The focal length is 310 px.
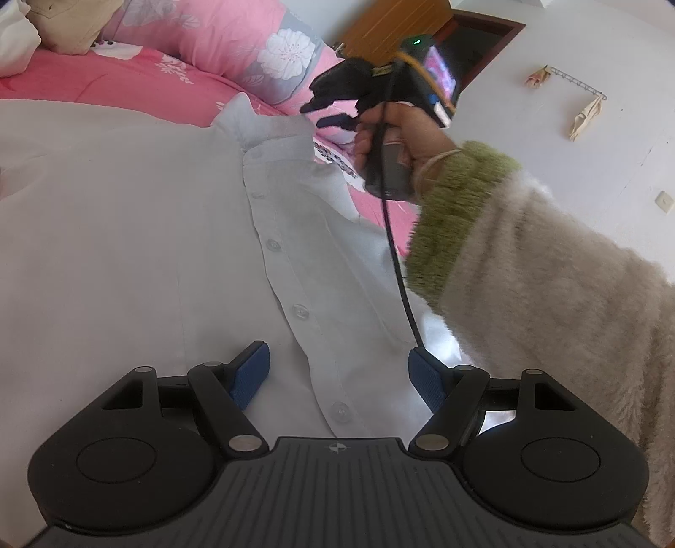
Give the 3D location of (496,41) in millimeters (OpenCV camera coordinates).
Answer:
(1155, -1763, 1684)

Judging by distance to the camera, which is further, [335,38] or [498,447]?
[335,38]

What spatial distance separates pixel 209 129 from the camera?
28.5 cm

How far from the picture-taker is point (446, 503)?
0.044m

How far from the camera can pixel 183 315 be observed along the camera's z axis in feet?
0.431

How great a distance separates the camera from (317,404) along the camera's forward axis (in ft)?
0.484

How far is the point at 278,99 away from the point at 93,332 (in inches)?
25.48

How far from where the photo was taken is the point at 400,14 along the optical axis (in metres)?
1.749

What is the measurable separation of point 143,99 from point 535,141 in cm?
177.9

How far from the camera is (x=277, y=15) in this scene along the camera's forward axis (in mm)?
444

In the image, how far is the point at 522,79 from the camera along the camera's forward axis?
1.475 meters

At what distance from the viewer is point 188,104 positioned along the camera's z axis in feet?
1.105

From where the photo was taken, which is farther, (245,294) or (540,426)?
(245,294)

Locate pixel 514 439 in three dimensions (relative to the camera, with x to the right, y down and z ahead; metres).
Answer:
(0.039, 0.037, 0.058)

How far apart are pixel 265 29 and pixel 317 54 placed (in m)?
0.146

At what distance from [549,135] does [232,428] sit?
6.172 ft

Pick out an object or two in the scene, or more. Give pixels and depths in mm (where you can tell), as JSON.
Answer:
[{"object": "button placket", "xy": [295, 312], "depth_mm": 189}, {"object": "collar", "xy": [270, 131]}]

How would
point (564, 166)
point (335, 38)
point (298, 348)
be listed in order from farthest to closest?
point (335, 38) → point (564, 166) → point (298, 348)
